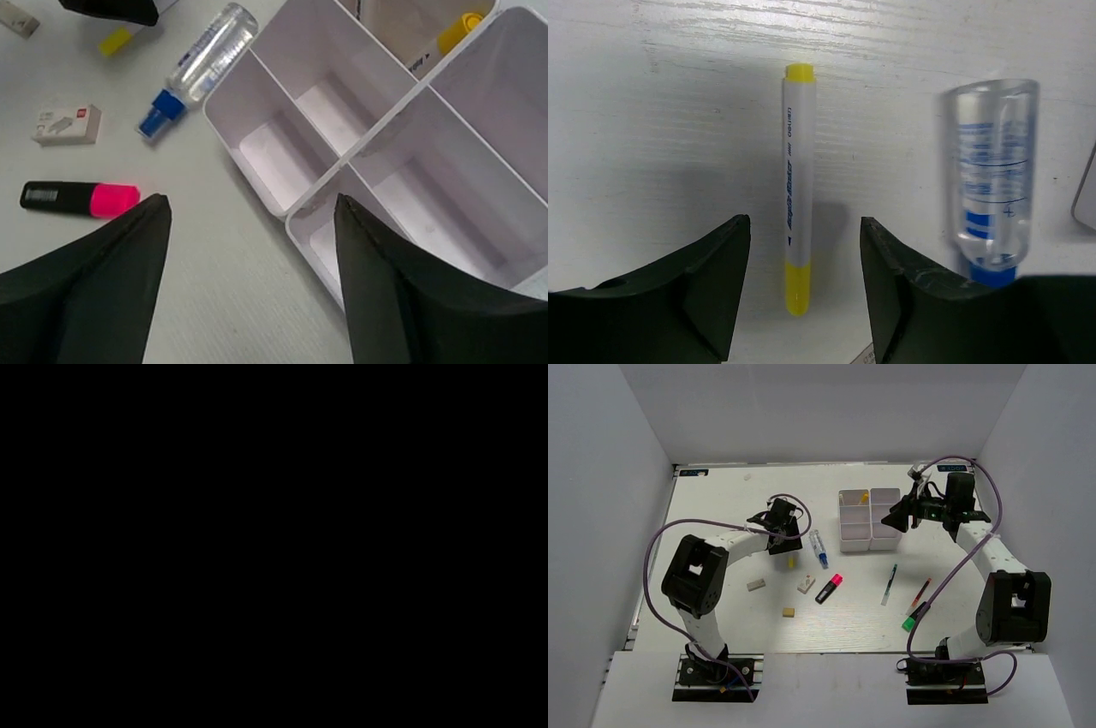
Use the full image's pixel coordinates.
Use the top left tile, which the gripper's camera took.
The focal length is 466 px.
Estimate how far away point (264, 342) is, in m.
0.31
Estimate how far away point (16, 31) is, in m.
0.45
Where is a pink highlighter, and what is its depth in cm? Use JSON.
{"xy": [82, 199], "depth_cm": 36.4}
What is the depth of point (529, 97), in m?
0.23
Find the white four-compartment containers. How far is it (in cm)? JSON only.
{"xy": [414, 86], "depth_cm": 22.5}
